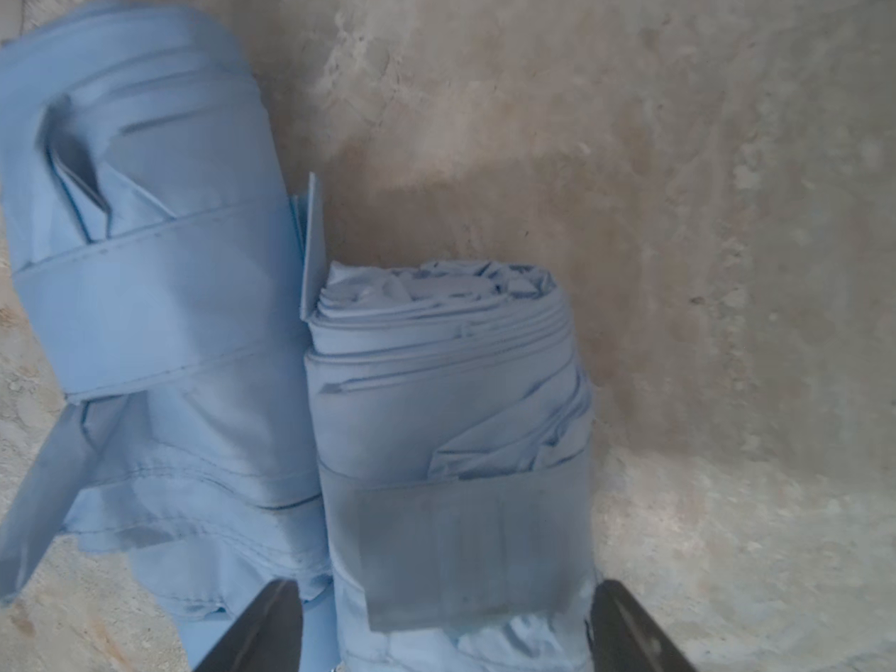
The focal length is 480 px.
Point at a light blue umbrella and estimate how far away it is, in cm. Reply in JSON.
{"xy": [155, 226], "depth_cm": 9.9}
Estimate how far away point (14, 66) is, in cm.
9.9
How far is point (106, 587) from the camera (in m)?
0.185
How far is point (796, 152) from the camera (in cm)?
10.5
